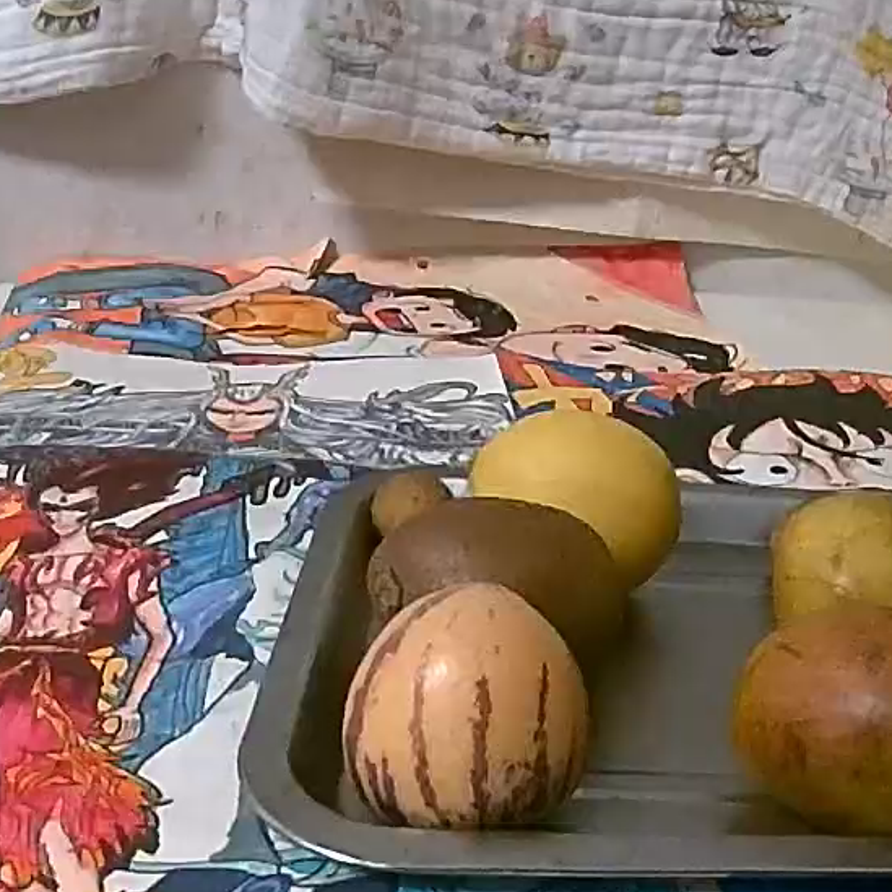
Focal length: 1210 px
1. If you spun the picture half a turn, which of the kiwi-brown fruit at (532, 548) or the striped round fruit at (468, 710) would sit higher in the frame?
the striped round fruit
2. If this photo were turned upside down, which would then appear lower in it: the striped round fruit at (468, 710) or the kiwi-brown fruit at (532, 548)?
the kiwi-brown fruit
